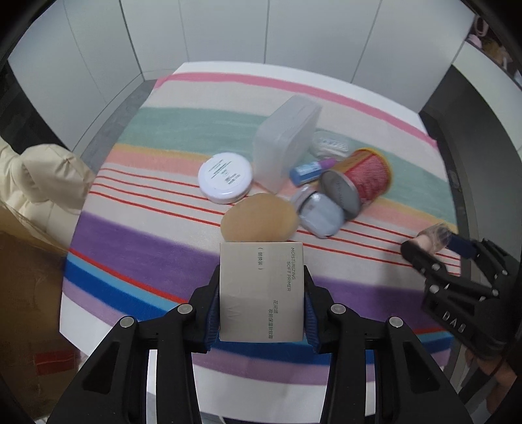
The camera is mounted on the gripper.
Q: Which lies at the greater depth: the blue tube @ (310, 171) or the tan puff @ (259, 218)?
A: Probably the blue tube.
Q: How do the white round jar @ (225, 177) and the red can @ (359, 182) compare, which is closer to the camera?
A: The red can, it seems.
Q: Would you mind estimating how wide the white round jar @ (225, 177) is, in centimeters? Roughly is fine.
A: Looks like 6 centimeters.
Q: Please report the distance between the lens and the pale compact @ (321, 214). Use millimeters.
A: Close to 186 millimeters.
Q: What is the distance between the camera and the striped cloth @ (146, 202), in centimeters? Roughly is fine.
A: Around 20 centimeters.
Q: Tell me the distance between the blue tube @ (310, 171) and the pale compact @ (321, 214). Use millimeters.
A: I'd say 47 millimeters.
